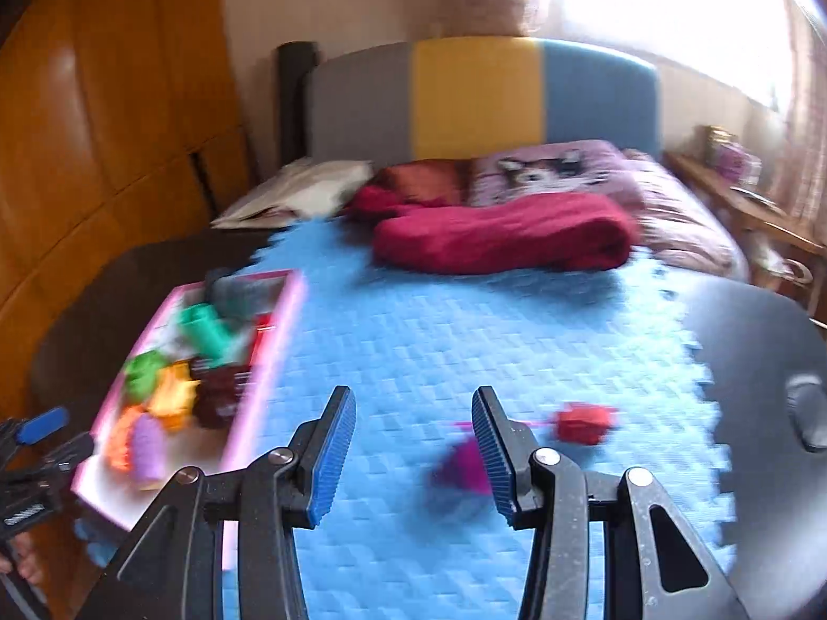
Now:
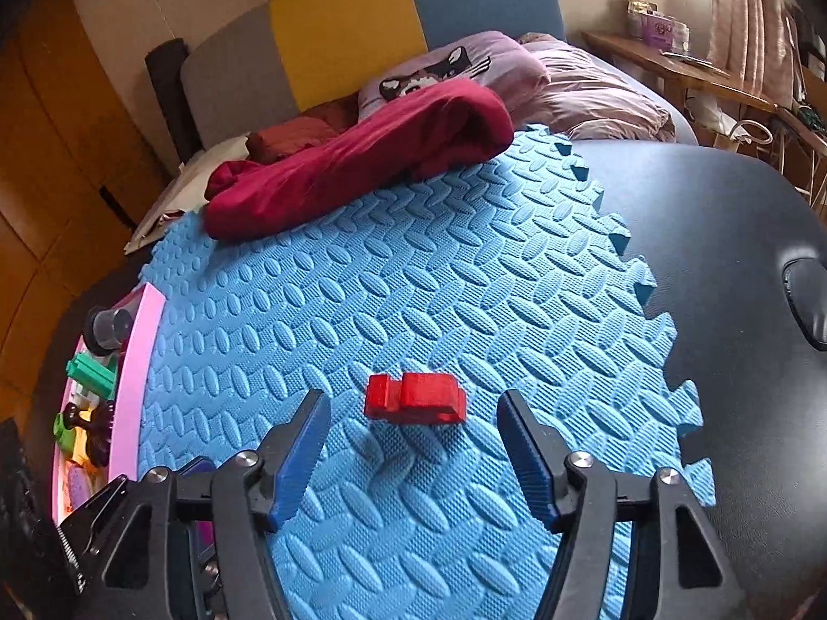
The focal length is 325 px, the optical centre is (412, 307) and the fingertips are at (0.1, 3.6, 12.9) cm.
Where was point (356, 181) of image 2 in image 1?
[524, 256]
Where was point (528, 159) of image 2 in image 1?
[636, 275]
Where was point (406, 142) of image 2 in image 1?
[572, 240]
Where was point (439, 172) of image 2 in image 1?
[581, 269]
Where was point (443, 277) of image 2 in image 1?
[567, 352]
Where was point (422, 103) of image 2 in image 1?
[581, 210]
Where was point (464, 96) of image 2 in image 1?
[617, 220]
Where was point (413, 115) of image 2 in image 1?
[581, 221]
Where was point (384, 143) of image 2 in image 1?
[558, 235]
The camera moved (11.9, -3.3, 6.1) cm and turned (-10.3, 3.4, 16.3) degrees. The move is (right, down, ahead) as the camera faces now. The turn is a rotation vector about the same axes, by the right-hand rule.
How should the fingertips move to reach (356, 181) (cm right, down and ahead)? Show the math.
Match in image 1: (524, 256)
Lens distortion: too large to triangulate
Depth ≈ 26.2 cm
Right of the camera ≈ -4.8 cm
Down from the camera ≈ -10.8 cm
Offset = (right, down, depth) - fingertips = (-4.8, -10.8, 26.2) - (0.1, 3.6, 12.9) = (-4.9, -14.4, 13.3) cm
Between the fingers? no
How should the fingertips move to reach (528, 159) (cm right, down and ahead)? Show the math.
Match in image 1: (636, 275)
Lens distortion: too large to triangulate
Depth ≈ 26.9 cm
Right of the camera ≈ 10.8 cm
Down from the camera ≈ -13.9 cm
Offset = (right, down, depth) - fingertips = (10.8, -13.9, 26.9) - (0.1, 3.6, 12.9) = (10.7, -17.5, 14.0) cm
Between the fingers? no
